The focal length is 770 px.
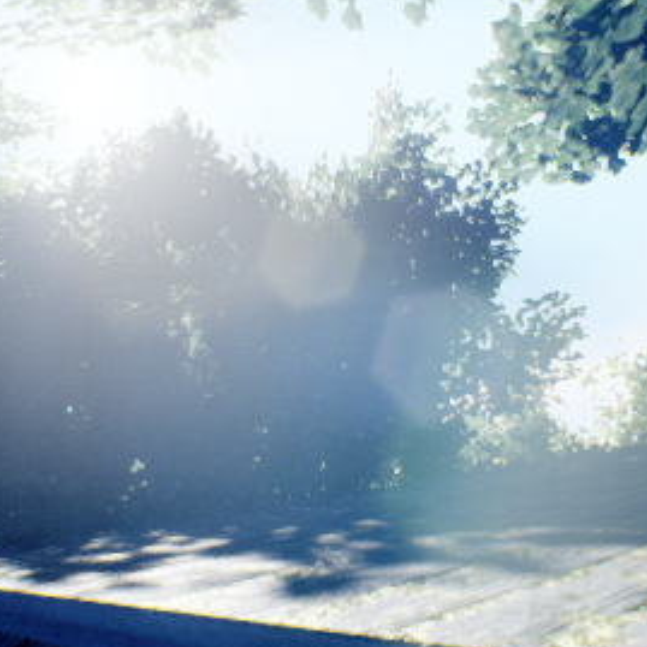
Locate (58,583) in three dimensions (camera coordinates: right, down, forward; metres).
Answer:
(-1.03, 1.02, 3.12)

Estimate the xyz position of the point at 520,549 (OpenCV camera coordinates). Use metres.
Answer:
(0.61, 0.70, 2.38)

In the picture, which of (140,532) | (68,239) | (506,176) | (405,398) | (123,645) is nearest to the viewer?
(123,645)

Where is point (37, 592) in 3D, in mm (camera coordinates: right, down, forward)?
(-1045, 988, 2929)

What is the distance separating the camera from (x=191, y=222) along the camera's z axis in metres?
23.3

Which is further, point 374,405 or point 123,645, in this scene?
point 374,405

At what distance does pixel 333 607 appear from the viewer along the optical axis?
6.10ft

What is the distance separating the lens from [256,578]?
252 centimetres

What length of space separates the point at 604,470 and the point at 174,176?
18.8 meters

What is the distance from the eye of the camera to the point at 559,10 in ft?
42.6

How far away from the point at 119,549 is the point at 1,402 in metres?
17.1

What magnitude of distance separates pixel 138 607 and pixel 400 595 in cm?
85

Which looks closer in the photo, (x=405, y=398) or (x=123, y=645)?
(x=123, y=645)

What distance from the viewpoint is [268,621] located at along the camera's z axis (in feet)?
5.90

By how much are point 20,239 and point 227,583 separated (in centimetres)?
2060

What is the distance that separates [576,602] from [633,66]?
8.31m

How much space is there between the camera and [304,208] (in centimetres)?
2171

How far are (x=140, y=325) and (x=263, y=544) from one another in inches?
674

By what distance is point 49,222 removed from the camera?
2240 centimetres

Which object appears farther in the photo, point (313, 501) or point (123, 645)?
point (313, 501)

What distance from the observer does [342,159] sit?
20590mm

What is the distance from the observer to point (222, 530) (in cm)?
480

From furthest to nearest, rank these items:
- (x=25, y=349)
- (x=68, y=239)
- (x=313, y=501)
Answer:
1. (x=68, y=239)
2. (x=25, y=349)
3. (x=313, y=501)
